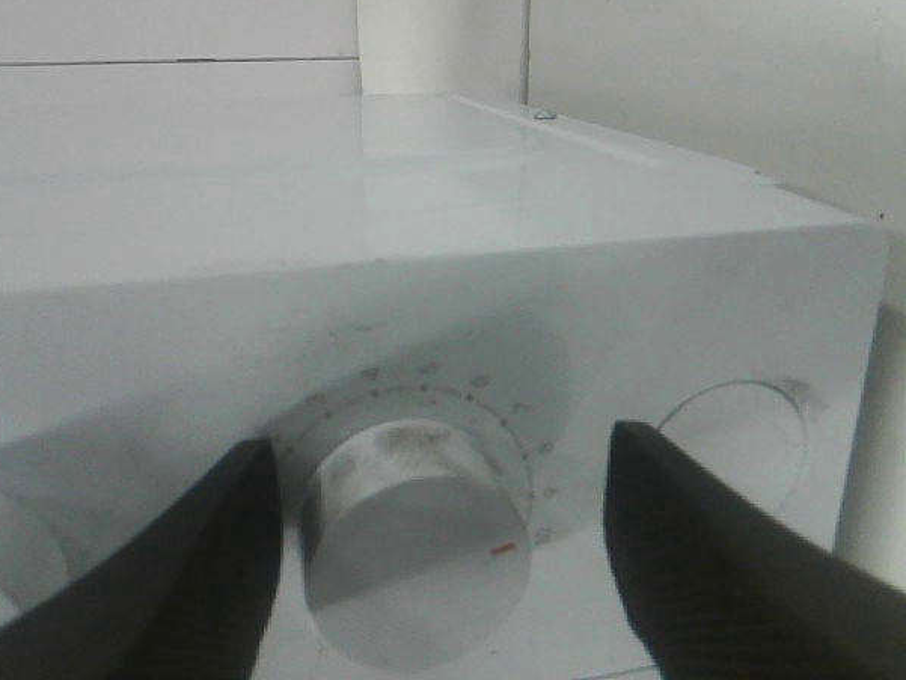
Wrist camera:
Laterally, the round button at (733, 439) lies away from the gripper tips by six centimetres right.
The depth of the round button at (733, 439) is fourteen centimetres.
